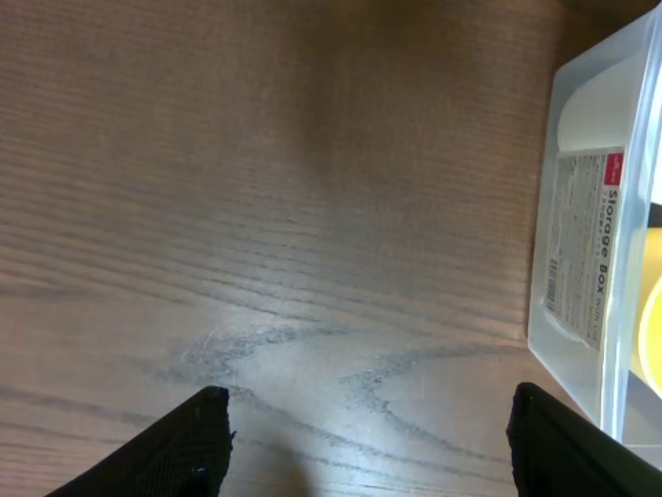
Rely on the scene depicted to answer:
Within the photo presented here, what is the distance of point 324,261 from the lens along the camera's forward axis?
0.817 feet

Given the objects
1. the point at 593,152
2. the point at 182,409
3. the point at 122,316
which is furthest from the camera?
the point at 122,316

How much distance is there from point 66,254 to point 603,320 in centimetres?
25.9

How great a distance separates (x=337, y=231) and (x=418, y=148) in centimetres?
6.3

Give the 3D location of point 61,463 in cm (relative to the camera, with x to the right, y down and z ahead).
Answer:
(-15.6, 12.4, 26.8)

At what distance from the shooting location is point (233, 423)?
265 mm

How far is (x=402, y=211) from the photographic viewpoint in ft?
0.803

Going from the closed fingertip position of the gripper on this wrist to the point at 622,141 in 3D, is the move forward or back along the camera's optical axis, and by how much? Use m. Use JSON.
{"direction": "forward", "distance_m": 0.067}

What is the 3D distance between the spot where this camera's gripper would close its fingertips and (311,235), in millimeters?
158

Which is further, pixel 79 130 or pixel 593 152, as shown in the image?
pixel 79 130

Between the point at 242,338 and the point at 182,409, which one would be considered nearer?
the point at 182,409

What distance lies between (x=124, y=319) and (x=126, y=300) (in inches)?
0.44

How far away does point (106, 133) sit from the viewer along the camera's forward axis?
0.236 meters

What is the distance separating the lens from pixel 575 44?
0.754 feet

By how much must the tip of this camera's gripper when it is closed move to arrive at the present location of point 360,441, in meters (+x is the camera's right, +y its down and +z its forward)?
(0.013, 0.082, 0.173)

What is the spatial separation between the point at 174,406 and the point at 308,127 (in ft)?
0.573

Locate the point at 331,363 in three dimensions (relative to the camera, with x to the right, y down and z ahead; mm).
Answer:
(1, 67, 259)

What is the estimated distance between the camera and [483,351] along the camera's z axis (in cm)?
25.9

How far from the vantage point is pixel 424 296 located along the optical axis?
25.3 centimetres

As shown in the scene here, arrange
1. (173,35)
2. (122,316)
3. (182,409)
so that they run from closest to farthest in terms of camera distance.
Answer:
(182,409), (173,35), (122,316)

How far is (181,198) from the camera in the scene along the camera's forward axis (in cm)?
24.2

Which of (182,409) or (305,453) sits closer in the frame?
(182,409)

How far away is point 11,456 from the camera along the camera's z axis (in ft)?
0.873

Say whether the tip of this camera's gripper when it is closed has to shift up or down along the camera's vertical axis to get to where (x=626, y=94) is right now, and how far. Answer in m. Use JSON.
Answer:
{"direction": "up", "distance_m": 0.093}

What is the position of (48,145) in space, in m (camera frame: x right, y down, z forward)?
(-0.143, -0.052, 0.236)

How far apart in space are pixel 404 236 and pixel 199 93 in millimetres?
131

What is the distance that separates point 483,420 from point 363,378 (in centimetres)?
8.0
